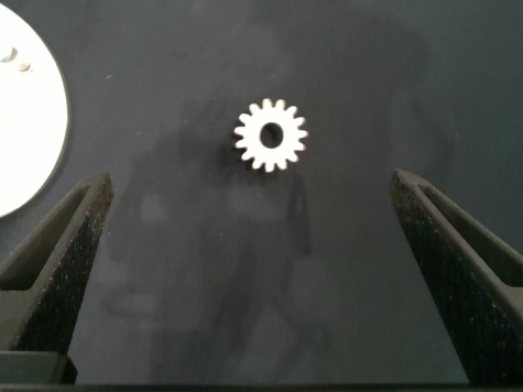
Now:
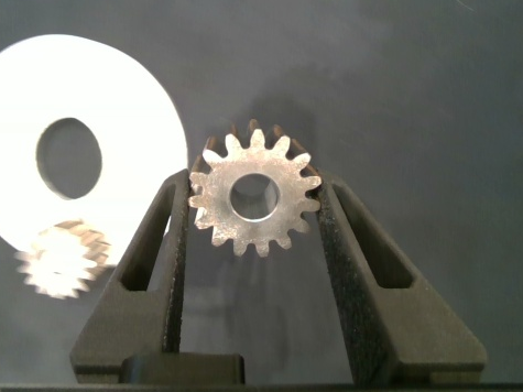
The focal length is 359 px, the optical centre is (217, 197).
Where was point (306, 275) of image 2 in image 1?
[187, 222]
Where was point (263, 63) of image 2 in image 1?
[143, 27]
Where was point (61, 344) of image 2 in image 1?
out of view
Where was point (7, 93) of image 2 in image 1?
out of view
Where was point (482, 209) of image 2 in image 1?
[326, 158]
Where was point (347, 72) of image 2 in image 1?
[215, 39]
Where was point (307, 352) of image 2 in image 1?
[192, 295]
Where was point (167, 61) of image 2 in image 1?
[53, 19]
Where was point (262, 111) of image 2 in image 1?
[143, 70]
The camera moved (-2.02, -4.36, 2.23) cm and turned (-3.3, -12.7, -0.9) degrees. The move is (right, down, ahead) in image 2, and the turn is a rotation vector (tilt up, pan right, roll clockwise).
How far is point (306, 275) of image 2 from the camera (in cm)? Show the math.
In image 1: (187, 222)
Lens distortion: small
With the camera's turn undone = (187, 222) rotated by (3.3, 12.7, 0.9) degrees = (267, 201)
Parallax in y = 201 - 275 = -74 px
Pixels from centre = 201 - 197 = 4 px
Depth = (focal length * move down - pixels from centre * move ahead) / parallax = (359 * (-4.36) - 4 * 2.23) / (-74) = (-1565.24 - 8.92) / (-74) = -1574.16 / (-74) = 21.3 cm
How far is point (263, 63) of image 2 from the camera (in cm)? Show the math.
In image 1: (143, 27)
Lens distortion: small
With the camera's turn undone = (143, 27) rotated by (3.3, 12.7, 0.9) degrees = (225, 4)
Parallax in y = 4 - 63 = -59 px
Pixels from centre = 4 - 197 = -193 px
Depth = (focal length * move down - pixels from centre * move ahead) / parallax = (359 * (-4.36) - (-193) * 2.23) / (-59) = (-1565.24 - (-430.39)) / (-59) = -1134.85 / (-59) = 19.2 cm
